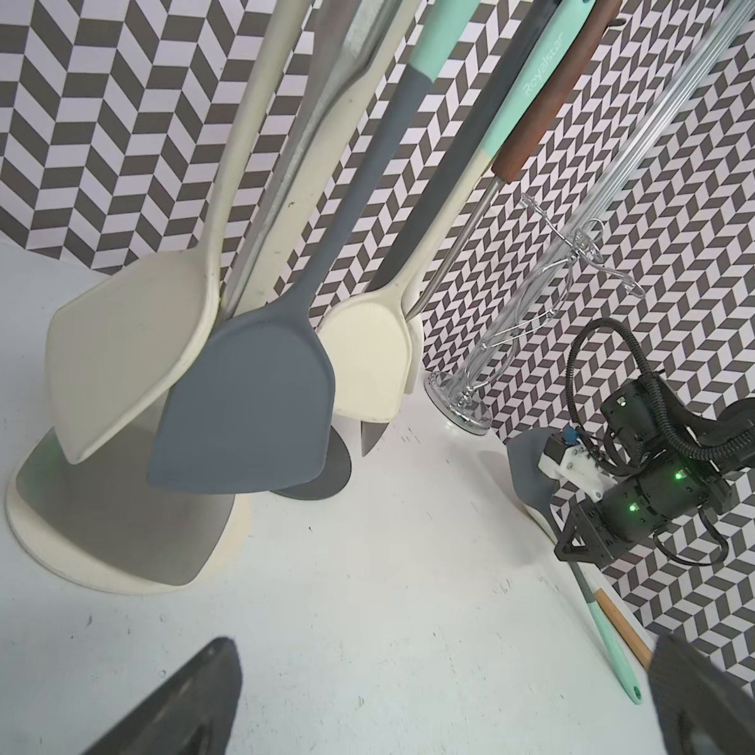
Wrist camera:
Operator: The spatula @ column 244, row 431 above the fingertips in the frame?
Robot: Yes.
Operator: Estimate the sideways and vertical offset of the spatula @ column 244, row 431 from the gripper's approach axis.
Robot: 97 mm left, 25 mm down.
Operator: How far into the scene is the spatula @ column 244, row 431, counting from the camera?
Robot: 225 mm.
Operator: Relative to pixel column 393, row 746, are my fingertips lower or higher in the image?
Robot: Higher.
